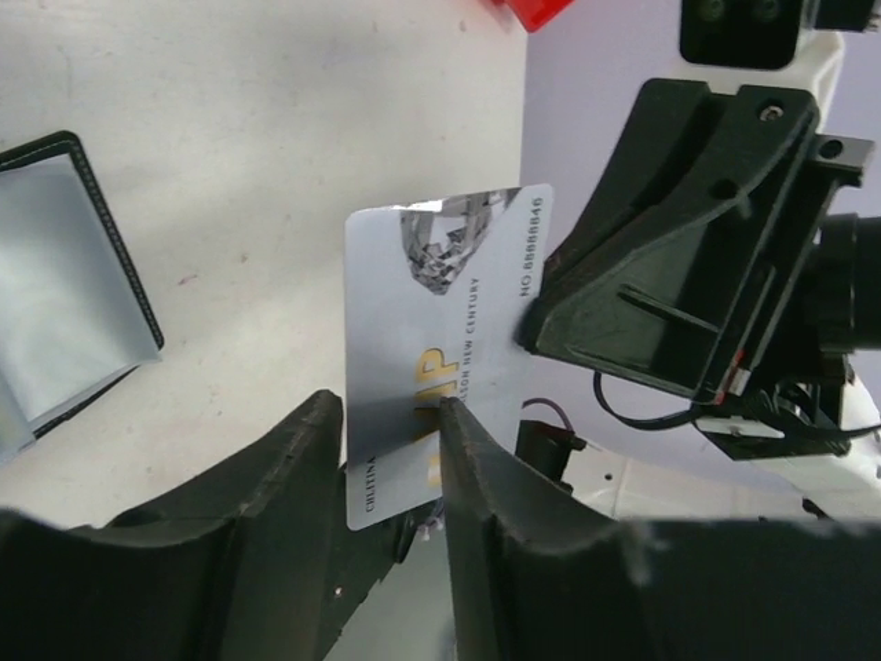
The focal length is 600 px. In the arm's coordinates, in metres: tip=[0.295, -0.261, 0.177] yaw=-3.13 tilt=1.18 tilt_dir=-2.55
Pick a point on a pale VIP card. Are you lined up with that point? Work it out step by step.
Pale VIP card: at (445, 255)
Spot straight below the gripper: (9, 314)
Gap right in the image ≈ 0.001 m
Gap up in the image ≈ 0.039 m
Image right, in the arm's axes = (cos(yaw), sin(yaw)) = (cos(-3.13), sin(-3.13)) = (-1.000, -0.012)
Image up, in the arm's axes = (-sin(yaw), cos(yaw)) = (0.012, -1.000)
Move = gap right × image right + gap up × image up = 0.001 × (-1.000, -0.012) + 0.039 × (0.012, -1.000) = (-0.001, -0.039) m
Target = tip + move = (0.295, -0.261) + (-0.001, -0.039) = (0.294, -0.300) m
Distance to move = √((-0.001)² + (-0.039)²) = 0.039 m
Lined up (within 0.02 m)? 0.039 ≥ 0.02, so no
